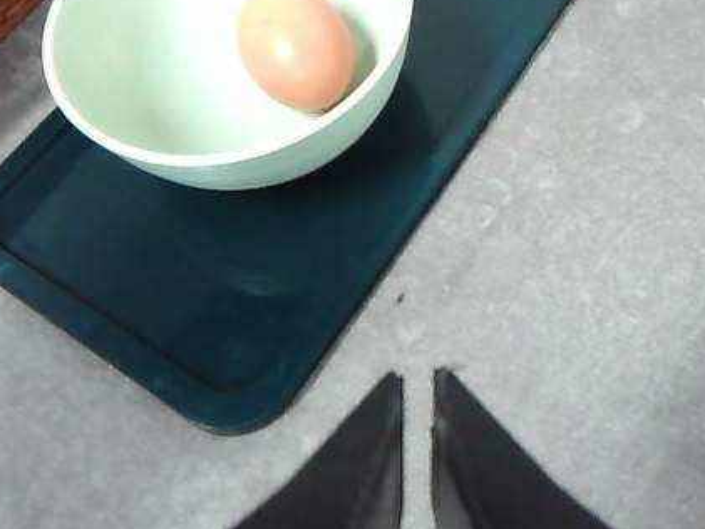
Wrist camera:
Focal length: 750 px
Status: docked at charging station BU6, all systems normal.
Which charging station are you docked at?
I am docked at charging station BU6.

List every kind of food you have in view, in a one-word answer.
Egg

Please tell me the depth of the spot at pixel (200, 297) as seen from the camera. Use cm.
29.3

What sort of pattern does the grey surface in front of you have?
Mottled, with faint ring marks

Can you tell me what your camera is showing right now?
A light brown egg sits in a pale green bowl on a dark teal tray, on a grey surface with my gripper tips below.

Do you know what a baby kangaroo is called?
A joey

